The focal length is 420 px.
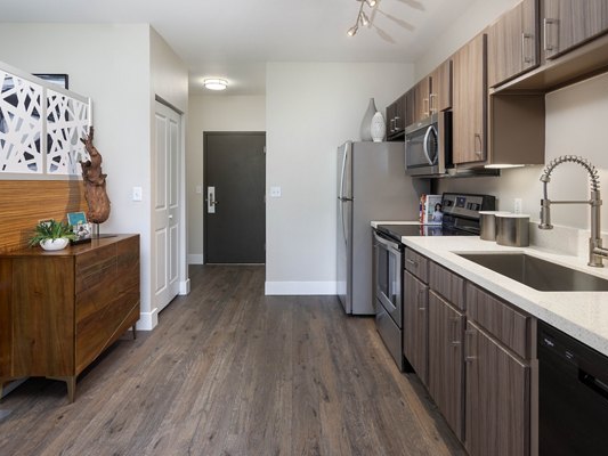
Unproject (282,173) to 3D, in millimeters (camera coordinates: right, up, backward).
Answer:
(-232, 577, -4501)

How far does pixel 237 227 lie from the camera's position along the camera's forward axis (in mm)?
6366

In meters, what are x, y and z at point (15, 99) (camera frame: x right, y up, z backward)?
(-1.60, 0.71, -2.31)

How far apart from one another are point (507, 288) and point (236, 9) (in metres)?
2.80

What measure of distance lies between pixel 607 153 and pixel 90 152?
9.58 feet

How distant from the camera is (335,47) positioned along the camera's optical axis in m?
3.97

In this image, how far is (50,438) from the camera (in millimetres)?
1917

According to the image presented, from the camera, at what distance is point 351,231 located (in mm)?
3741

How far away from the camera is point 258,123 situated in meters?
6.20

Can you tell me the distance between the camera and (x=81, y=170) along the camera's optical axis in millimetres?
2980

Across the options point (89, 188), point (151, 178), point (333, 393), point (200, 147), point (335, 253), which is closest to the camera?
point (333, 393)

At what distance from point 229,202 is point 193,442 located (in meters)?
4.67

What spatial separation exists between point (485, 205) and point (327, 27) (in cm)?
194

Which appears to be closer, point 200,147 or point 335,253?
point 335,253

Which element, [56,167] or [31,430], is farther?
[56,167]

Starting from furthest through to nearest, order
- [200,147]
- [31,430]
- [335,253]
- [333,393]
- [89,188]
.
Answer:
[200,147] → [335,253] → [89,188] → [333,393] → [31,430]

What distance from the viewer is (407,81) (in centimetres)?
447

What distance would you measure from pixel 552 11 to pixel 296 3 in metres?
1.91

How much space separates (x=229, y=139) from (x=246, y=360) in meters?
4.13

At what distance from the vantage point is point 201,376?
2587 mm

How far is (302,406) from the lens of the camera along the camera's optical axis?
88.4 inches

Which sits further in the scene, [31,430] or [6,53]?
[6,53]

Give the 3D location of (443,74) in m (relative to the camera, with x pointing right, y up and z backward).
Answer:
(0.90, 1.00, -2.76)
